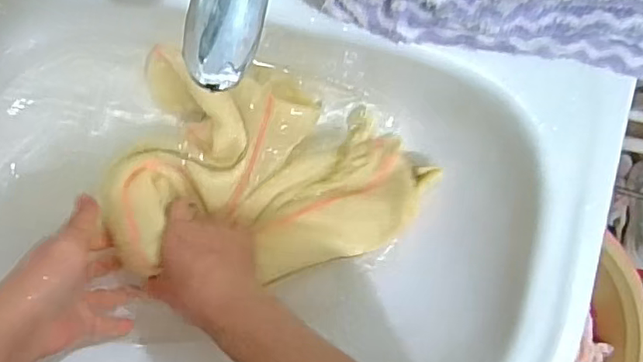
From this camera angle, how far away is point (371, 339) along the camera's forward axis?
1.625 feet

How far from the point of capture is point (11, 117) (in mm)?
426

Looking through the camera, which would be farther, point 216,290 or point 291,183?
point 291,183

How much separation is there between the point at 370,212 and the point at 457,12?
0.188 m

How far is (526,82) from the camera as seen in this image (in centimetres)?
43.7

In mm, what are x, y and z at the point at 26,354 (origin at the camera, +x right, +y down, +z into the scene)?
(-177, 105, 325)

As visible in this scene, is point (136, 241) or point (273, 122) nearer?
point (136, 241)

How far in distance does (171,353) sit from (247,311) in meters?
0.133

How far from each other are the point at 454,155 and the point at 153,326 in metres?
0.288

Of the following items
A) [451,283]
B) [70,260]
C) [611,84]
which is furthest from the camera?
[451,283]

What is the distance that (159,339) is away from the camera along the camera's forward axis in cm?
46.1

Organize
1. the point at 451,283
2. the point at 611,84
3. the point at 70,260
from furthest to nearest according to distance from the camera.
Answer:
the point at 451,283, the point at 611,84, the point at 70,260

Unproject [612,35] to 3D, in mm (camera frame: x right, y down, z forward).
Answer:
(187, -95, 397)

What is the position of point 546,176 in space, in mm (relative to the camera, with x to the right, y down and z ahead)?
(159, -3, 431)

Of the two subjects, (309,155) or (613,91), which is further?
(309,155)

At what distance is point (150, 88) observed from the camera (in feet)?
1.609

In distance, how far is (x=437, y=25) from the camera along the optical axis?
0.379 meters

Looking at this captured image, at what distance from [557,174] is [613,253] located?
18.12 inches

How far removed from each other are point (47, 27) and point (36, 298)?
21.9cm

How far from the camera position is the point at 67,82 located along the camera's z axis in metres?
0.454

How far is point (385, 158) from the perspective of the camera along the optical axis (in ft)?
1.616

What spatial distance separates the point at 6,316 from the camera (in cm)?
31.8

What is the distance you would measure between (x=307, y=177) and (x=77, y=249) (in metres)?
0.204
